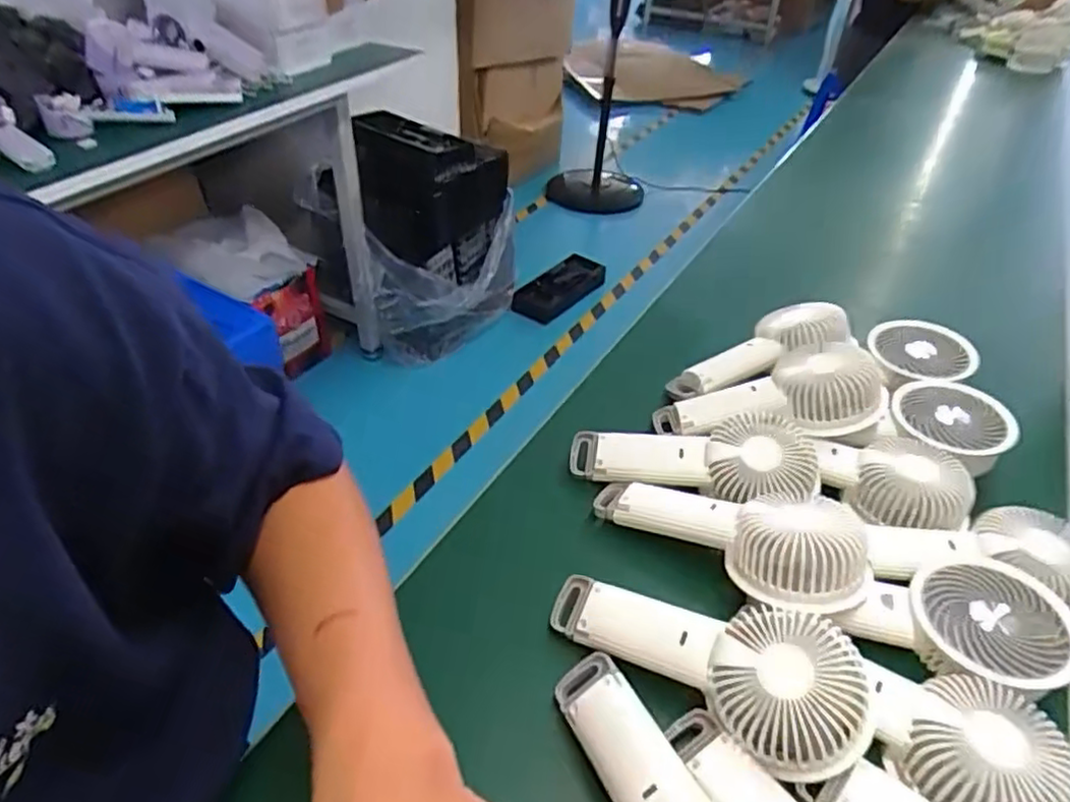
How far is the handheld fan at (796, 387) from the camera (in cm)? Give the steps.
Endpoints: (654, 412), (884, 410)
True span ≈ 18.8 cm
Apparent span = √((884 − 654)² + (412 − 410)²) = 230 px
Focal length ≈ 680 px
Distance = focal length × true span ÷ apparent span = 680 × 18.8 ÷ 230 = 55.6 cm
